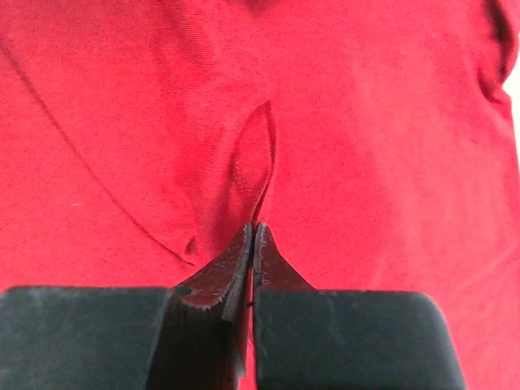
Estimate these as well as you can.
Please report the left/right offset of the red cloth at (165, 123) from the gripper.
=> 5.1 cm left to line up with the red cloth.
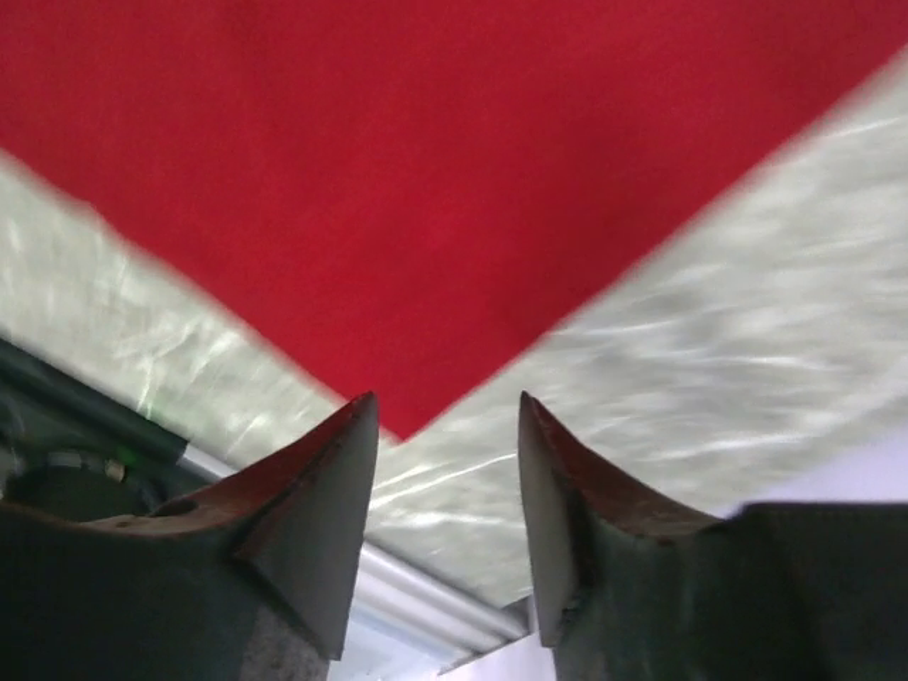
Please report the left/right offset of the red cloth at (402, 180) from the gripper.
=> 1.7 cm left to line up with the red cloth.
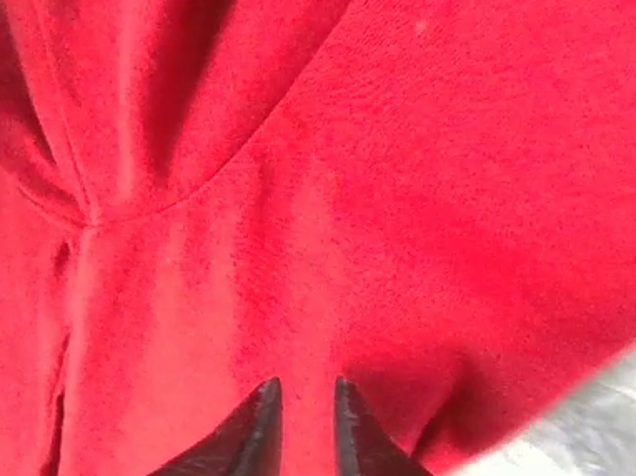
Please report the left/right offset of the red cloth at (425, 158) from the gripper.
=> 2.5 cm right to line up with the red cloth.
